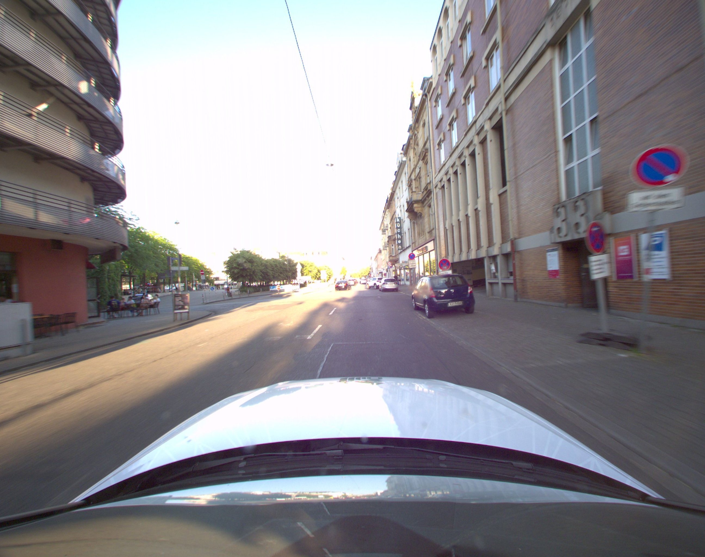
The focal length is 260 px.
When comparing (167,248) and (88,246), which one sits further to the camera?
(167,248)

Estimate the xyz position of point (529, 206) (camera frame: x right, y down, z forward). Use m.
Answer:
(6.50, -2.62, 9.94)

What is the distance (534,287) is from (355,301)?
32.1ft

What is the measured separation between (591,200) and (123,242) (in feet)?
61.5

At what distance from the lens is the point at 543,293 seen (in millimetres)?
9446

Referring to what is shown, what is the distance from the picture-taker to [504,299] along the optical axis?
12.0 m

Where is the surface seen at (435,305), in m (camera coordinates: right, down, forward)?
(2.73, 1.00, 9.22)

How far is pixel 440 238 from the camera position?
2133 centimetres

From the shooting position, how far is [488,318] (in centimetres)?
831

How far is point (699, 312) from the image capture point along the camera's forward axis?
5066 mm

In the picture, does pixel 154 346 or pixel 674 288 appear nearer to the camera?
pixel 674 288

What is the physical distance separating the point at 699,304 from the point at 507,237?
7.19m

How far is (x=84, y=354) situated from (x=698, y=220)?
14232 mm

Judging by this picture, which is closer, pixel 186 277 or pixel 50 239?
pixel 50 239

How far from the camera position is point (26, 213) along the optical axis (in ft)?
28.8

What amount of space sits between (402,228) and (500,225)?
90.1 ft

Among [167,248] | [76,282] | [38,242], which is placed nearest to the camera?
[38,242]

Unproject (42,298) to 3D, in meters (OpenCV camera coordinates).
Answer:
(-12.26, 0.83, 10.26)

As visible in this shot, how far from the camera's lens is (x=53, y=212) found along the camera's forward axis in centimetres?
951

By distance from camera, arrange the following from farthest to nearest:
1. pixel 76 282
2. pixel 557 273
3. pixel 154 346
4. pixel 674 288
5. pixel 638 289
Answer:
pixel 76 282 > pixel 557 273 > pixel 154 346 > pixel 638 289 > pixel 674 288

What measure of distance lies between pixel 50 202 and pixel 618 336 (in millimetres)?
18278

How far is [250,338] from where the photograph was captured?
24.0 ft

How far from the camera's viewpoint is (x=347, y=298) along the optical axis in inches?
817
